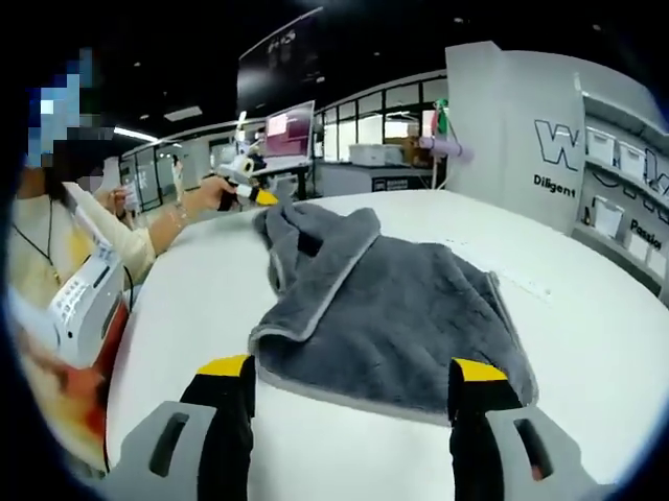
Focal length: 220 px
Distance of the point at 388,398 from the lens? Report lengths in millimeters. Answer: Maybe 143 millimeters.
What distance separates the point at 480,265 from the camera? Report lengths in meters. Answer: Roughly 0.337 meters.
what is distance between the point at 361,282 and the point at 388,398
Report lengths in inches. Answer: It comes to 5.5 inches.
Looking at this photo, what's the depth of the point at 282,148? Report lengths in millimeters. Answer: Around 822 millimeters.
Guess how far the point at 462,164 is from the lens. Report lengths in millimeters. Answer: It's 2202 millimeters away.
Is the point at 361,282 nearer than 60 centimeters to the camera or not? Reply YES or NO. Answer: YES.
